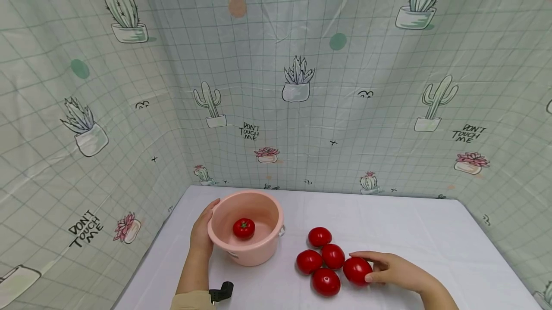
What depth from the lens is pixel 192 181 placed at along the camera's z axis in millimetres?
821

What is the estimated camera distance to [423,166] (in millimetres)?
678

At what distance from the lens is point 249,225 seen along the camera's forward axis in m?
0.632

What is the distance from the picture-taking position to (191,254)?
0.484 m

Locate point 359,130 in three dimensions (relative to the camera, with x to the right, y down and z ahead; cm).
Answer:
(25.0, -8.2, 60.9)

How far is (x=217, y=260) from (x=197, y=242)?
154mm

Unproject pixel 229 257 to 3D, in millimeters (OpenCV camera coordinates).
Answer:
(-126, 325, 601)

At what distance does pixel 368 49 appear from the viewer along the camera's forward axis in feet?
1.555

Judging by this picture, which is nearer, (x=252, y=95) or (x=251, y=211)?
(x=252, y=95)

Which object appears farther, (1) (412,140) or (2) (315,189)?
(2) (315,189)

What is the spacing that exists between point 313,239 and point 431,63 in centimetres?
57.1

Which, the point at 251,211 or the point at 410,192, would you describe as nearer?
the point at 251,211

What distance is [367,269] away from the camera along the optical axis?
0.497 m

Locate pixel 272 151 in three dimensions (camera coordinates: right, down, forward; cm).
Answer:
(-0.2, -1.4, 68.4)

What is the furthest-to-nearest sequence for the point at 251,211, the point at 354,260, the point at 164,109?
the point at 251,211, the point at 164,109, the point at 354,260

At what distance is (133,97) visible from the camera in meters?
0.514

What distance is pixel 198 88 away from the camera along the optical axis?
0.557m

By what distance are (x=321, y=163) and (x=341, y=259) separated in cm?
31.7

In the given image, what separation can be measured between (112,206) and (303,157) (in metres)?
0.521

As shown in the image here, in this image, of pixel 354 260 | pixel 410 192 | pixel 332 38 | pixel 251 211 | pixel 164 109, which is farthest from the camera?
pixel 410 192

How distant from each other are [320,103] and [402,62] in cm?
20.5

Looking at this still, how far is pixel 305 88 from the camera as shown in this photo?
536mm

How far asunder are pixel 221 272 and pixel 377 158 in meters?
0.597
